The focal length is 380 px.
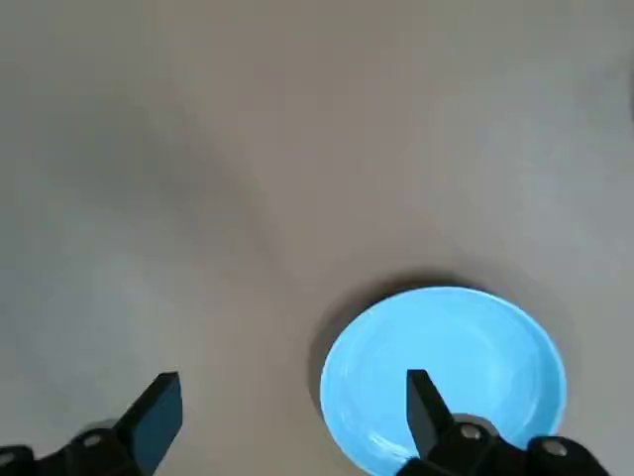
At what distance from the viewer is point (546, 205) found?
0.296m

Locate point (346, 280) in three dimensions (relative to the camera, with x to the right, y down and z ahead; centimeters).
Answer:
(2.4, 3.4, 32.7)

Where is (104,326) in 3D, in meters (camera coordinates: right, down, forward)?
(-0.203, 0.083, 0.361)

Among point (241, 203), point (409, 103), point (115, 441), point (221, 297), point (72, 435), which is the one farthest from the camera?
point (72, 435)

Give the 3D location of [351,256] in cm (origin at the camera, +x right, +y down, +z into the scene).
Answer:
(2.7, 1.4, 32.1)

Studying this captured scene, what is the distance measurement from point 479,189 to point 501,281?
79mm

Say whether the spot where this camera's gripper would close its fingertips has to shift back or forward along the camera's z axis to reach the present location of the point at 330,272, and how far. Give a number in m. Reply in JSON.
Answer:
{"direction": "forward", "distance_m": 0.171}

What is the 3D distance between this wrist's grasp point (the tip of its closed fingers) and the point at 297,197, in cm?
18.1

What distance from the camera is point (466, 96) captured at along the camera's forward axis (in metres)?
0.283

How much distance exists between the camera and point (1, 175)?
1.095 ft

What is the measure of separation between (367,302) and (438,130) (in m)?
0.151

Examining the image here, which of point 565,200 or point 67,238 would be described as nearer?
point 565,200

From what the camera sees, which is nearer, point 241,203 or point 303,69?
point 303,69

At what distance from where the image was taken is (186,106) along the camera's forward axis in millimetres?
304

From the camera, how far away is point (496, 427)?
13.40 inches

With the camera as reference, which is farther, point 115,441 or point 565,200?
point 565,200

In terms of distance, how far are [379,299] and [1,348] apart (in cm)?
37.6

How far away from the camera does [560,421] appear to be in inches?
12.41

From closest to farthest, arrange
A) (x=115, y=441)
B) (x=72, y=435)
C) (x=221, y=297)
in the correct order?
(x=115, y=441) < (x=221, y=297) < (x=72, y=435)

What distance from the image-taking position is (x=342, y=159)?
0.992 feet

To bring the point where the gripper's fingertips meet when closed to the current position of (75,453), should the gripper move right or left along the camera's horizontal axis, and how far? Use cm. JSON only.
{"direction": "left", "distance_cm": 4.9}

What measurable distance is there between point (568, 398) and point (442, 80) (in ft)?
0.956

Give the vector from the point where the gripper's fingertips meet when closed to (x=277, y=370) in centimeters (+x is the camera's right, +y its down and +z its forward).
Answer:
(-2.9, 6.7, 20.0)

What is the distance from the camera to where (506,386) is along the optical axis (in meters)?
0.332

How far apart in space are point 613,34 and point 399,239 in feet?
0.668

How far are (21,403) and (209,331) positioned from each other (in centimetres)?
22.7

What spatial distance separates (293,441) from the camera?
0.373 meters
